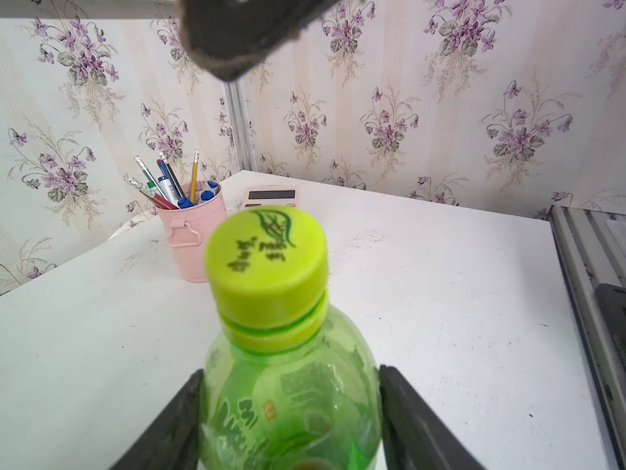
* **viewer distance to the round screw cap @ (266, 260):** 6.2 centimeters
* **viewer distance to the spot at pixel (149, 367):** 27.8 centimeters
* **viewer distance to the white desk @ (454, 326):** 31.2 centimeters
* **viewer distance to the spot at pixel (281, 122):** 71.5 centimeters
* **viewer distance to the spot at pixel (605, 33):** 39.9 centimeters
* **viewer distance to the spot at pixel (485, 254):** 41.2 centimeters
